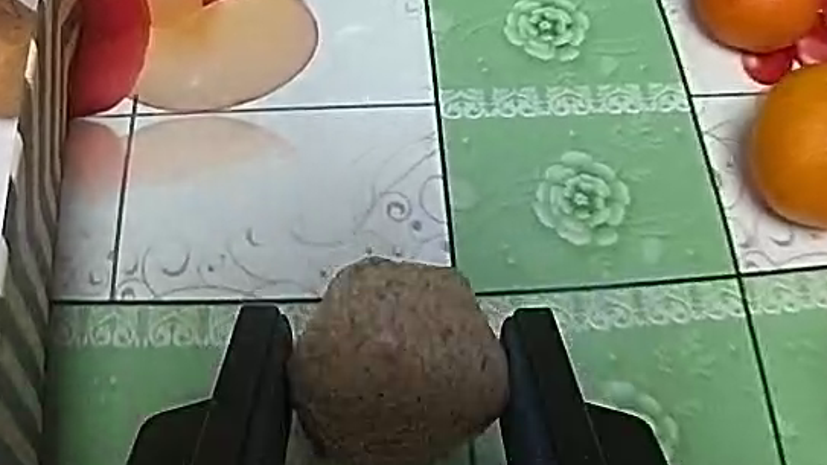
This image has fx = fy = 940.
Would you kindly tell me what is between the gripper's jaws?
A rough, brown, roundish object
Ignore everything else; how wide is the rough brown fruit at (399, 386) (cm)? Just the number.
2.7
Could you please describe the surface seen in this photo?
It is a green and white surface with a grid of dark lines and printed flowers and swirls.
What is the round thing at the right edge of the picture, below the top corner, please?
It looks like an orange, partly cut off by the edge of the picture.
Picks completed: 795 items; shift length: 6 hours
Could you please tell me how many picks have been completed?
795 items
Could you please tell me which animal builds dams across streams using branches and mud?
Beavers build dams across streams using branches and mud.
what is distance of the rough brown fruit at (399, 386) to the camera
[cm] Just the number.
11.0
